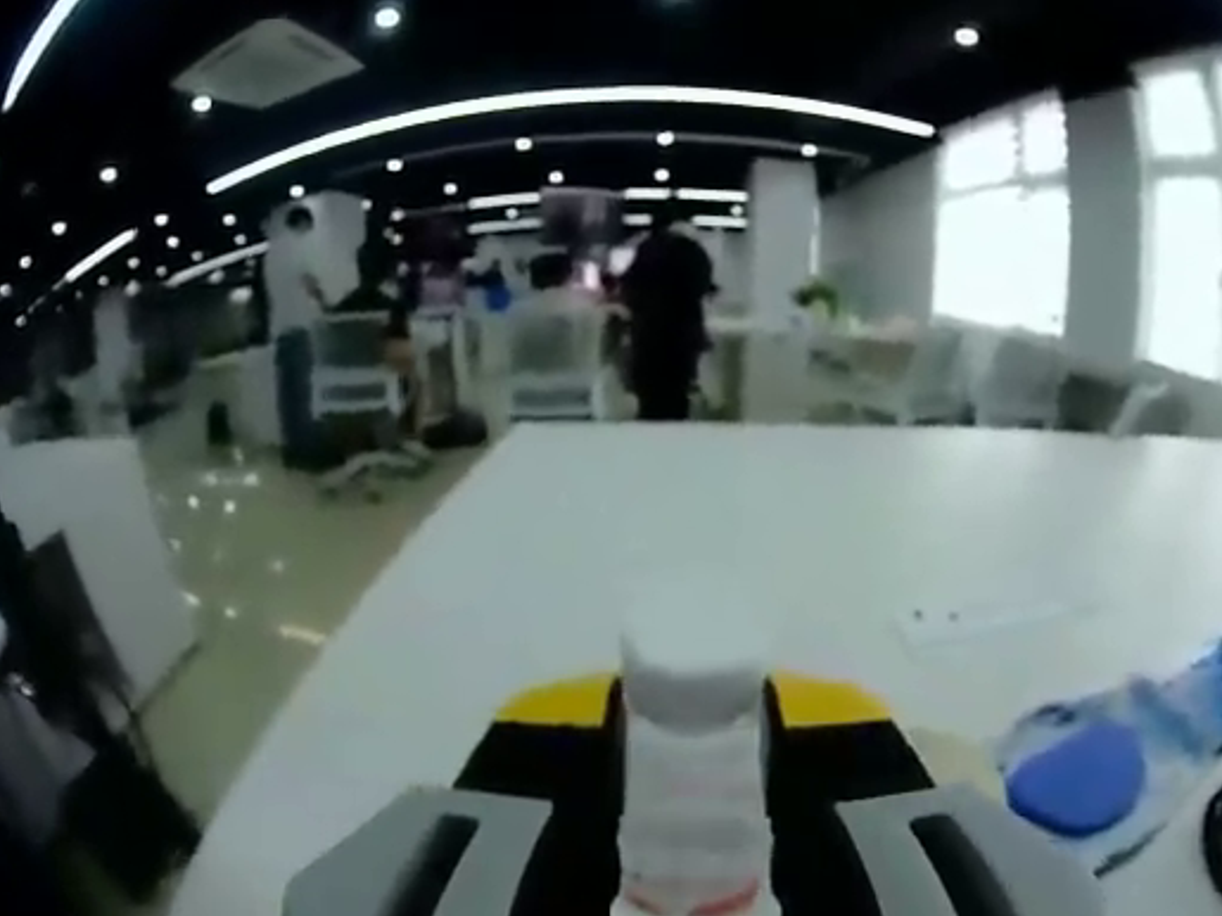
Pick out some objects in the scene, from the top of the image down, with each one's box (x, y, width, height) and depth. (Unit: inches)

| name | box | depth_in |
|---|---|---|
| green potted plant | [793, 275, 47, 43] | 123.2 |
| white office chair | [501, 297, 104, 123] | 89.9 |
| white office chair | [311, 313, 121, 183] | 81.6 |
| white office chair | [812, 325, 154, 100] | 101.3 |
| white office chair | [968, 335, 100, 95] | 80.9 |
| white power strip | [897, 603, 199, 47] | 14.1 |

